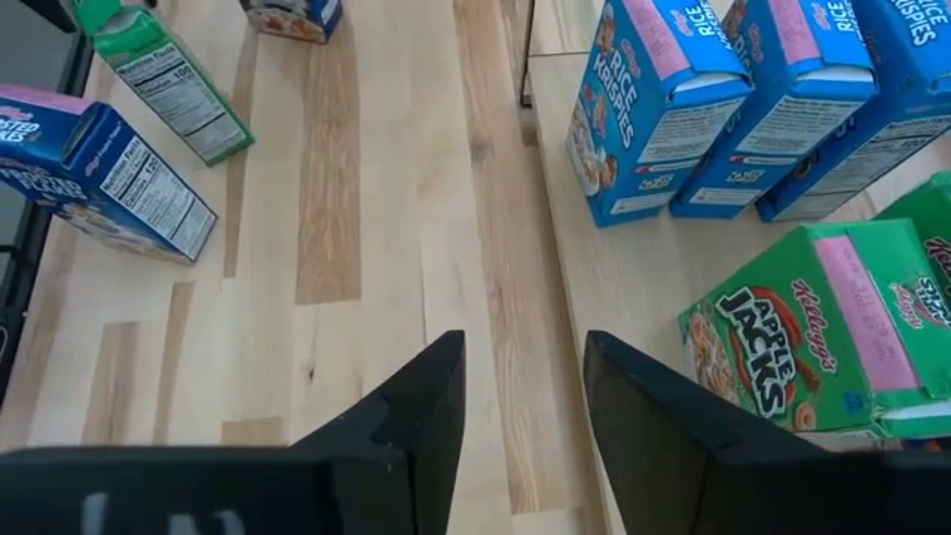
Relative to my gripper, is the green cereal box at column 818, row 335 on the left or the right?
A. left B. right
B.
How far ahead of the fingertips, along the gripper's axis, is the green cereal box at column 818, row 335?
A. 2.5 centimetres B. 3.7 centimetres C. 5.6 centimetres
C.
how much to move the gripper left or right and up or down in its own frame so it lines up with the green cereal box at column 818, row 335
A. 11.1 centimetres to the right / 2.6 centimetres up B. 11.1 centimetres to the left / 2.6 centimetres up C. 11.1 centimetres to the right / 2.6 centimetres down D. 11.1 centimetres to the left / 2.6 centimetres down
C.
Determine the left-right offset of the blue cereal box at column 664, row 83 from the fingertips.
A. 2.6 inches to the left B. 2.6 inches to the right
B.
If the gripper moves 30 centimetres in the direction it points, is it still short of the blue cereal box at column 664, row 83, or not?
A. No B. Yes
A.
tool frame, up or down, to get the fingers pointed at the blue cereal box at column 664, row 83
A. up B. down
A.
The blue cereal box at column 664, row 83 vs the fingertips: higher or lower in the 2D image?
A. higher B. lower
A.
